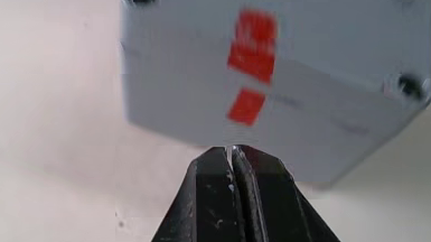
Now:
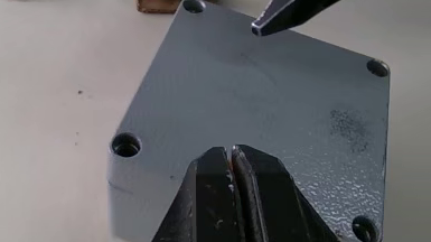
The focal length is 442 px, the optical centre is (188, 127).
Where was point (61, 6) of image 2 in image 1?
out of view
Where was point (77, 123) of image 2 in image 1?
[86, 7]
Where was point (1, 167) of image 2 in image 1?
[7, 50]
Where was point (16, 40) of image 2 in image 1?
out of view
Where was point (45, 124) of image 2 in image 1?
[51, 8]
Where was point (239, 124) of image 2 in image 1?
out of view
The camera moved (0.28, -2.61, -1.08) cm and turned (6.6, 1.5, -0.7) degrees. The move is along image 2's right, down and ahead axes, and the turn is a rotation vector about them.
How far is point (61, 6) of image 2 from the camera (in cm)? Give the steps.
Same point in image 1: out of view, so can't triangulate
Estimated depth ≈ 22.7 cm
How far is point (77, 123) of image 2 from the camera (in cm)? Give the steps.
Same point in image 1: (86, 7)
Lens distortion: small
With the camera's turn undone = (86, 7) rotated by (-6.6, -1.5, 0.7) degrees = (78, 58)
Shift in y = 58 - 123 = -65 px
Pixels from centre = 58 - 127 = -69 px
Depth = (focal length · move down - pixels from centre · move ahead) / shift = (442 · (-2.61) - (-69) · (-1.08)) / (-65) = (-1153.62 - 74.52) / (-65) = -1228.14 / (-65) = 18.9 cm
